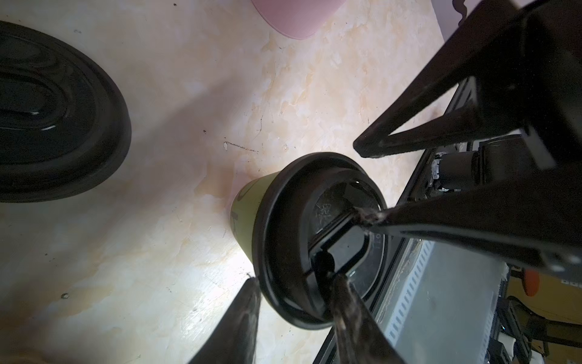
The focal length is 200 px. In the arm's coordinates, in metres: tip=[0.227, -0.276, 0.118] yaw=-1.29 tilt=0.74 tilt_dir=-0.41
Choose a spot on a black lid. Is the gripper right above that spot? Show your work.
Black lid: pixel (283, 201)
Where the gripper would land: (292, 291)
Offset right in the picture ≈ -0.003 m
Offset up in the picture ≈ 0.038 m
Picture right, in the arm's axes = (cos(yaw), sin(yaw)) = (cos(-1.29), sin(-1.29)) = (0.277, -0.961)
Picture up, in the arm's axes = (-sin(yaw), cos(yaw)) = (0.961, 0.277)
Move = offset right · picture right + offset up · picture up = -0.003 · (0.277, -0.961) + 0.038 · (0.961, 0.277) = (0.036, 0.013) m
Goal = tip + move = (0.227, -0.276) + (0.036, 0.013) = (0.263, -0.263) m
Length of the move = √(0.036² + 0.013²) = 0.038 m
Lined up (within 0.02 m)? 0.038 ≥ 0.02, so no
